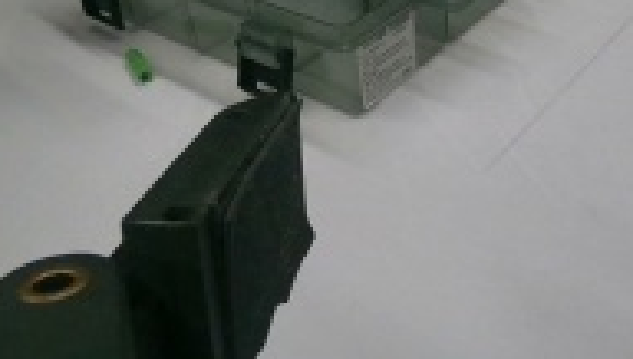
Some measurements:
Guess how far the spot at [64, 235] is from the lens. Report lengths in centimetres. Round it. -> 26 centimetres
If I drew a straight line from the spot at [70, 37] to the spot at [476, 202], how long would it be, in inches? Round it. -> 9 inches
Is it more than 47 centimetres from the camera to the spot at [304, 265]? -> no
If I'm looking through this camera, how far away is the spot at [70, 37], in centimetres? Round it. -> 37 centimetres
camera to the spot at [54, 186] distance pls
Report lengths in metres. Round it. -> 0.28 metres
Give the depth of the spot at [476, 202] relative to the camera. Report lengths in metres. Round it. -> 0.24 metres
